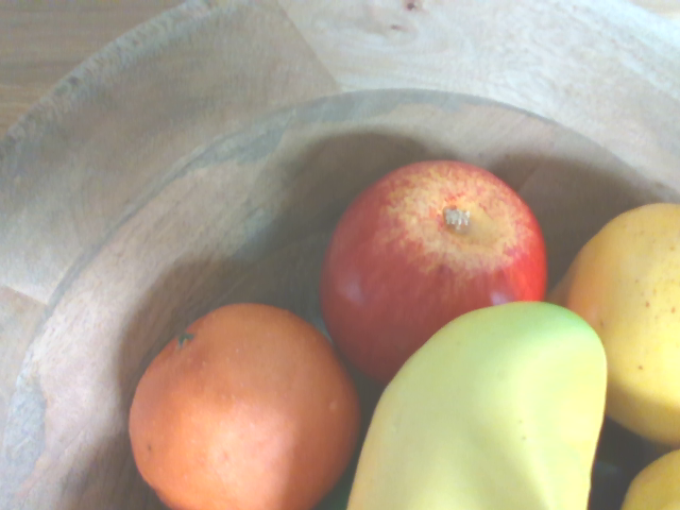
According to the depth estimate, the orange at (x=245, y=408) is 19.1 centimetres from the camera.
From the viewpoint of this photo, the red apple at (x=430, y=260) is 19.5 centimetres away.
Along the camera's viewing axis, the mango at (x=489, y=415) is 15.0 centimetres out.
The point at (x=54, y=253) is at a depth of 21.2 centimetres.
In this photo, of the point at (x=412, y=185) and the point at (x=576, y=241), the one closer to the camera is the point at (x=412, y=185).
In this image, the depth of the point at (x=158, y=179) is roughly 22.2 centimetres.
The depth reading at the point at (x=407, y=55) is 21.8 centimetres.
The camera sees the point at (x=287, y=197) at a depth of 24.7 centimetres.
